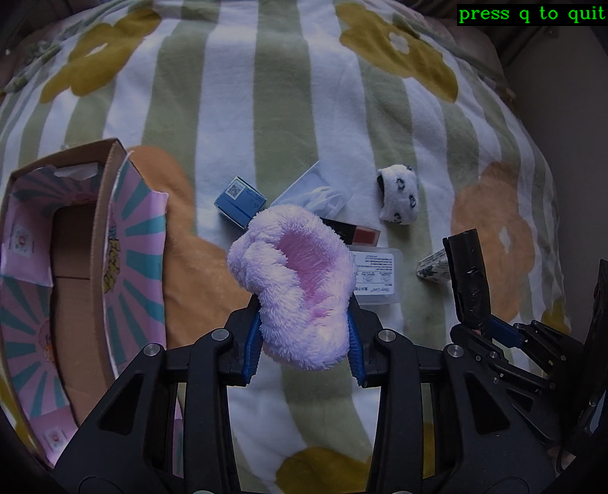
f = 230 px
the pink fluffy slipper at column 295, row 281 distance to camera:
90 millimetres
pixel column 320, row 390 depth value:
207 millimetres
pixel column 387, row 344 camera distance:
70 millimetres
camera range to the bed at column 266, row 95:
245 millimetres
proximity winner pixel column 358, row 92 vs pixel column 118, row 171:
Pixel column 118, row 171
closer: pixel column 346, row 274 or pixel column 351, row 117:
Pixel column 346, row 274
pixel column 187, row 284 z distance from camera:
199 millimetres
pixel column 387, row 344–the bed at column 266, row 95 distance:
279 millimetres
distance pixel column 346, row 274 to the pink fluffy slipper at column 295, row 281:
28 millimetres
